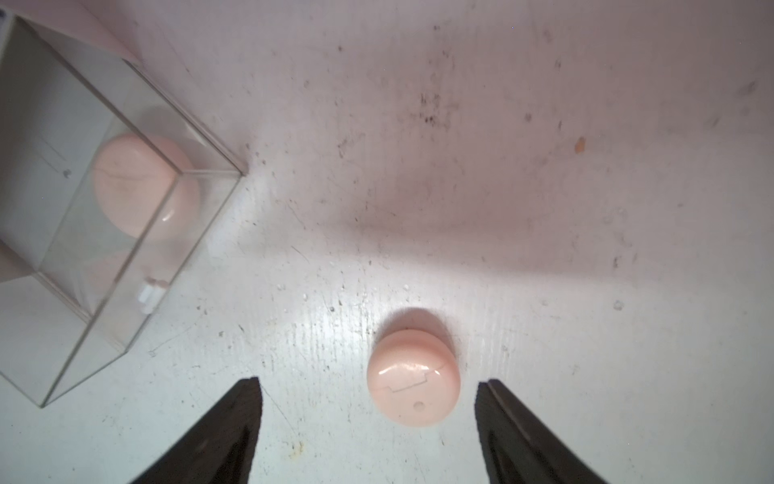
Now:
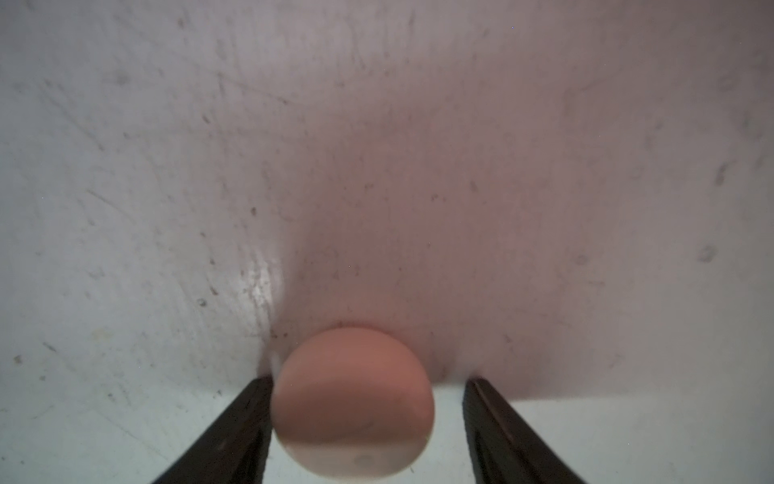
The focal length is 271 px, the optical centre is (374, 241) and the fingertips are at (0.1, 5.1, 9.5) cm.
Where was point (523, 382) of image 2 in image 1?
[517, 380]
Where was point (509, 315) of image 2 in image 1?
[506, 333]
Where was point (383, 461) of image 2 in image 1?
[430, 408]
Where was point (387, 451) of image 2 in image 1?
[432, 400]
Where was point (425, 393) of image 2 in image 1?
[455, 370]
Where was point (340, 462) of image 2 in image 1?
[405, 406]
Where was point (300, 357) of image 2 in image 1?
[381, 345]
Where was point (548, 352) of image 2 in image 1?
[531, 360]
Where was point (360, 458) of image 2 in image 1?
[417, 404]
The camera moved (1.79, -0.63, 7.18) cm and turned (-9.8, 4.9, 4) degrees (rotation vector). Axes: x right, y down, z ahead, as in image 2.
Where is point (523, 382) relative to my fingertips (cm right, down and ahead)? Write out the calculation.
In image 1: (517, 380)
Lens distortion: small
Without the rotation = (517, 380) rotated by (9.8, -4.9, -4) degrees = (487, 313)
Parallax in y = 313 - 382 = -69 px
Pixels from centre = 313 - 241 = 72 px
Depth = (focal length * move down - pixels from centre * move ahead) / parallax = (271 * (-0.63) - 72 * 7.18) / (-69) = (-170.73 - 516.96) / (-69) = -687.69 / (-69) = 10.0 cm
Right of the camera ~ 5.5 cm
Down from the camera ~ 4.9 cm
Offset = (right, down, depth) - fingertips = (5.5, 4.9, 10.0) - (0.1, 5.1, 9.5) = (5.4, -0.2, 0.5) cm
Between the fingers? no
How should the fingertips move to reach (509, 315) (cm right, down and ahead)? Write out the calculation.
In image 1: (506, 333)
Lens distortion: small, but non-square pixels can throw off triangulation
Depth ~ 8.4 cm
Right of the camera = (x - centre x) * depth / focal length = (509 - 374) * 8.4 / 271 = 4.2 cm
Down from the camera = (y - centre y) * depth / focal length = (315 - 241) * 8.4 / 271 = 2.3 cm
Offset = (right, down, depth) - fingertips = (4.2, 2.3, 8.4) - (0.1, 5.1, 9.5) = (4.1, -2.8, -1.1) cm
Between the fingers? no
